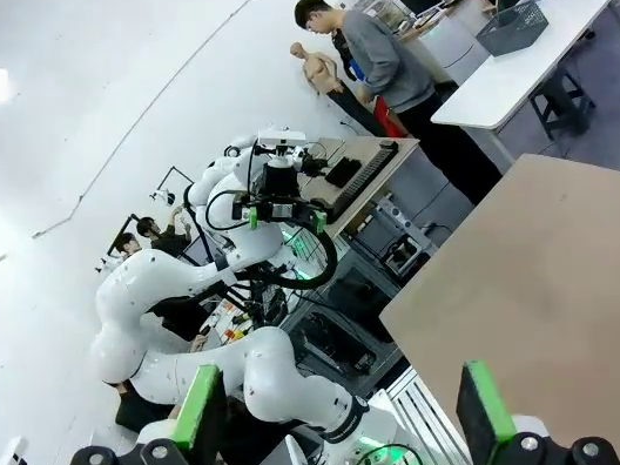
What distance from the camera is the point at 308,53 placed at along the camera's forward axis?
4.603 metres

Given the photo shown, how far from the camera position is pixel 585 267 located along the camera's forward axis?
2.103 ft

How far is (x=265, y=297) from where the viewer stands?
2293 mm

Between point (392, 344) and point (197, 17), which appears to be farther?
point (197, 17)

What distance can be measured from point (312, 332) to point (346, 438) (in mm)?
1540

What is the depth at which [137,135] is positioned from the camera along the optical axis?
4.497 metres

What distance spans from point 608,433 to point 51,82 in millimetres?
5403

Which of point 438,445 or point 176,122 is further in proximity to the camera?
point 176,122

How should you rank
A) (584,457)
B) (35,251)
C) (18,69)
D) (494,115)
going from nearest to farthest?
(584,457), (494,115), (35,251), (18,69)

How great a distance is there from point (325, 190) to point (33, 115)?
3950 mm

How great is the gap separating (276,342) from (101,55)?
4608 millimetres

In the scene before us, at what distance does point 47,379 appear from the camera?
2433 mm

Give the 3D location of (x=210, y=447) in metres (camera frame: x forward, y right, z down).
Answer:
(0.113, -0.030, 0.063)

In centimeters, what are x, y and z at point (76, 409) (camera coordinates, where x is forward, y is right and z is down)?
(244.5, -161.2, 118.3)

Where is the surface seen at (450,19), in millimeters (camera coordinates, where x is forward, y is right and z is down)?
(3521, 1290, -2017)

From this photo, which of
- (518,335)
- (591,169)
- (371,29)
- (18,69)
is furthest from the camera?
(18,69)

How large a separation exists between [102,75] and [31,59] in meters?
1.004

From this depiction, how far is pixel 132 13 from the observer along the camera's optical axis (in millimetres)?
4133

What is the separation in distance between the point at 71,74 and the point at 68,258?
2.115 meters

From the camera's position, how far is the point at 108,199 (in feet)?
15.045

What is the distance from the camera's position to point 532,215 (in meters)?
0.853

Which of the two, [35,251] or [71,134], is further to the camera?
[71,134]

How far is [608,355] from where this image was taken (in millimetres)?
497
